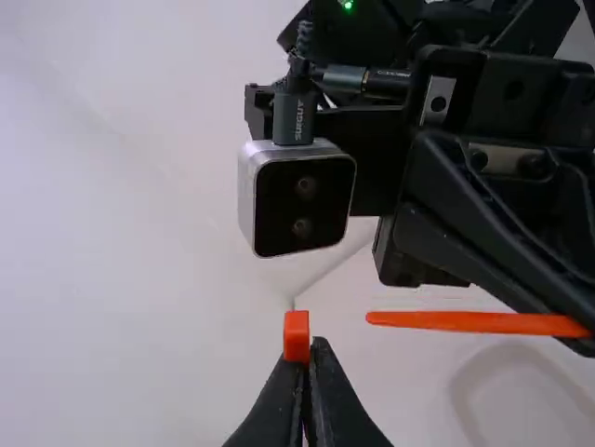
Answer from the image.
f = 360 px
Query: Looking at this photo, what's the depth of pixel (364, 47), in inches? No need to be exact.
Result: The camera is 8 in from pixel (364, 47).
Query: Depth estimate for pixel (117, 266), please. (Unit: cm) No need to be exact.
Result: I'd estimate 56 cm.
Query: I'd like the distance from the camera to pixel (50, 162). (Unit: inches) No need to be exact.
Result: 24 in from the camera.
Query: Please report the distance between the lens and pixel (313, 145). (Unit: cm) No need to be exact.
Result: 14 cm or so.
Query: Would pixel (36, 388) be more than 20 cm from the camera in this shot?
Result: Yes.
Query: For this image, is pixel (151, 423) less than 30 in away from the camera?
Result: Yes.
